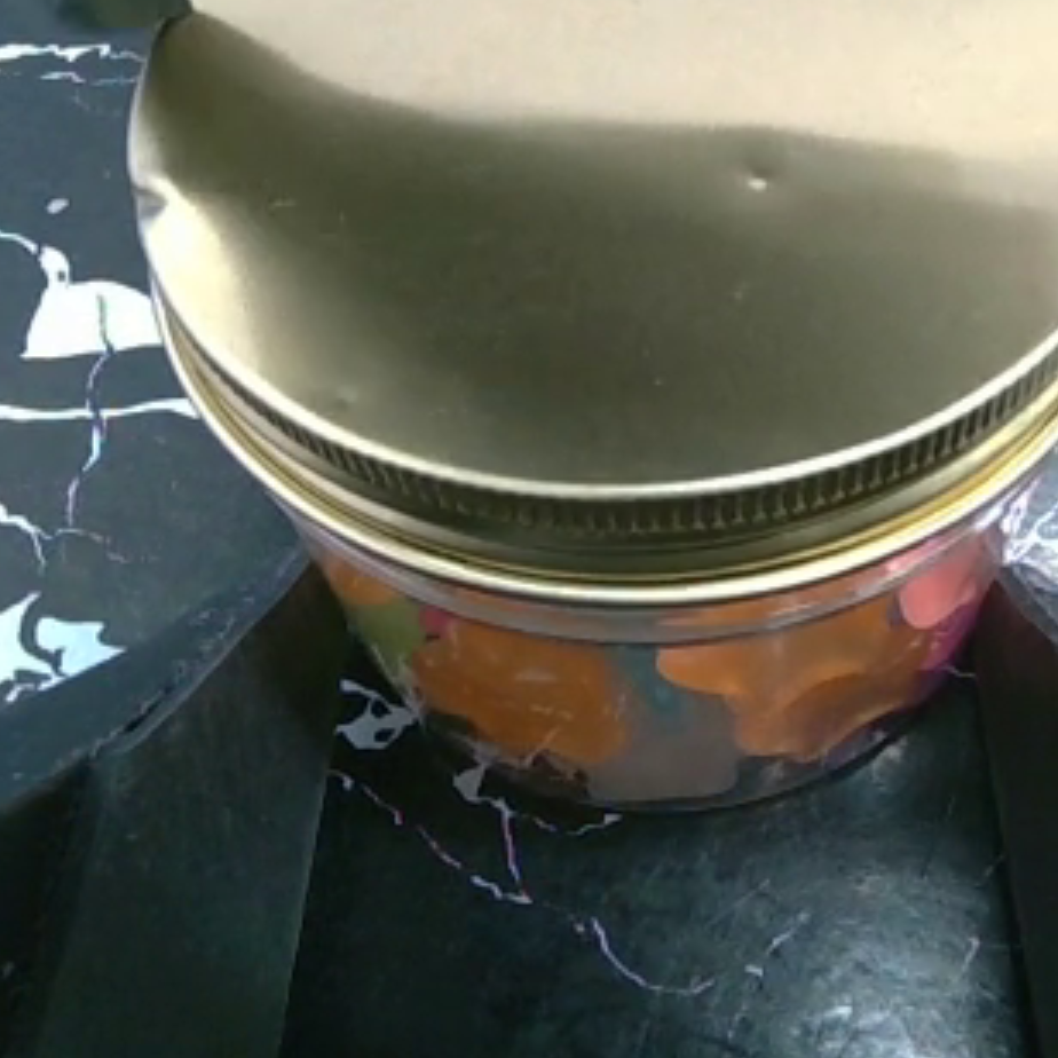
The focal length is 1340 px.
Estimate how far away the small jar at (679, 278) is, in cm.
10.8
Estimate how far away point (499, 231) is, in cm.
9.6
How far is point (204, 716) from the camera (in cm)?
10.5
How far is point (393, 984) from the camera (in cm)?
13.6
